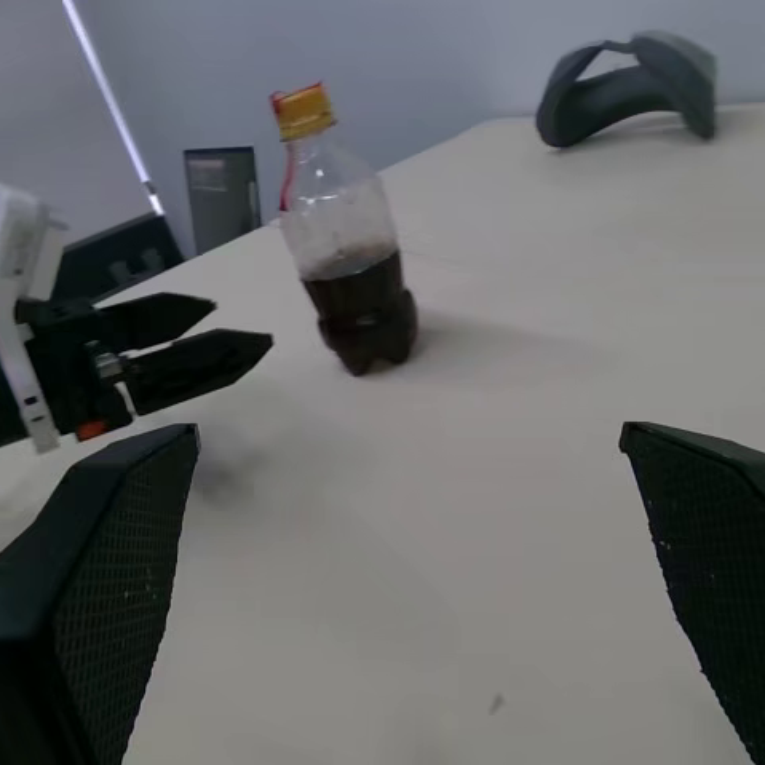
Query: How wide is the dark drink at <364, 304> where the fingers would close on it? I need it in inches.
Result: Roughly 2.4 in.
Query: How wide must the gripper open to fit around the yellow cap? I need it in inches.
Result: I'd say 1.2 in.
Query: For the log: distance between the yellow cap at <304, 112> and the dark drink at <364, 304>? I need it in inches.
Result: approx 4.3 in
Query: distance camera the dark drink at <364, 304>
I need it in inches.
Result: It's 14.4 in away.
